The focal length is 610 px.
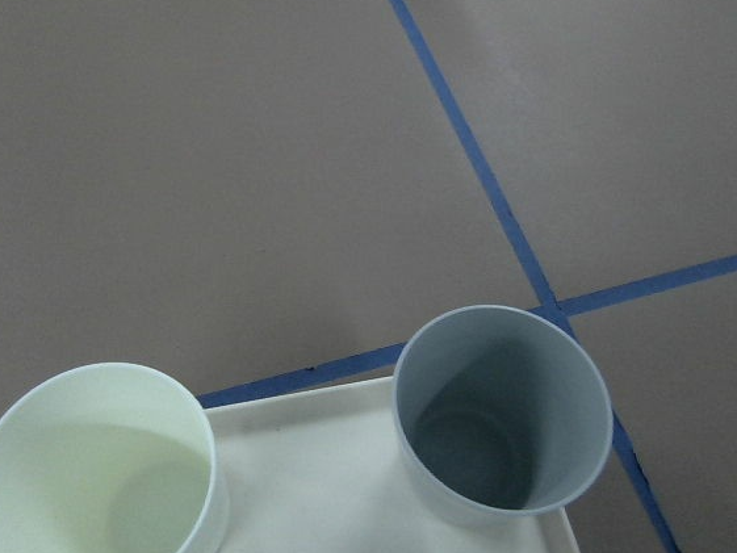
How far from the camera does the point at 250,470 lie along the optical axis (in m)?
0.278

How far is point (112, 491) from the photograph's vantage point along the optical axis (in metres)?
0.265

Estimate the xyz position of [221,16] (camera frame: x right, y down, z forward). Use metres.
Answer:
(-0.106, -0.187, 0.445)

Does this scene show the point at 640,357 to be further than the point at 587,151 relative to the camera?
No

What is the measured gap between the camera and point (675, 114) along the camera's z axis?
408 millimetres

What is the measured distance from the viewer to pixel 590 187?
0.374 meters

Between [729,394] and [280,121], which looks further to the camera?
[280,121]

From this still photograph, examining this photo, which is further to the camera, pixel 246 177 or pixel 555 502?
pixel 246 177

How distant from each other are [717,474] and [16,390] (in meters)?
0.338

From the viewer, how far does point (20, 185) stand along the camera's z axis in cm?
36.1

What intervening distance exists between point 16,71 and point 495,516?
0.407 metres

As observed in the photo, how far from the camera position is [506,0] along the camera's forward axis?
46.5cm

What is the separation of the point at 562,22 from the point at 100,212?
1.144ft

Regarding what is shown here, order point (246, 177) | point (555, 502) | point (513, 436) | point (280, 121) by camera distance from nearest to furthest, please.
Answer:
point (555, 502) < point (513, 436) < point (246, 177) < point (280, 121)

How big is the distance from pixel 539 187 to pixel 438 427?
16.8 cm

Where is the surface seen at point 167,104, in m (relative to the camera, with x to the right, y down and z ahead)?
(-0.129, -0.111, 0.399)

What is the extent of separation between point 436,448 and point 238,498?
0.303 ft

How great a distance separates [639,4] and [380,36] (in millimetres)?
206

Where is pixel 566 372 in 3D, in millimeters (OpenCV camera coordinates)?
(76, 37, 230)

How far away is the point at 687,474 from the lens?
0.284 metres

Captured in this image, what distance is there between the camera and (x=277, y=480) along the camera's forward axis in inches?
10.86

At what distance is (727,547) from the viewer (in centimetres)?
26.7

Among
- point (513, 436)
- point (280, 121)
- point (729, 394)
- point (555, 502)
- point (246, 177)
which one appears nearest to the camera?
point (555, 502)
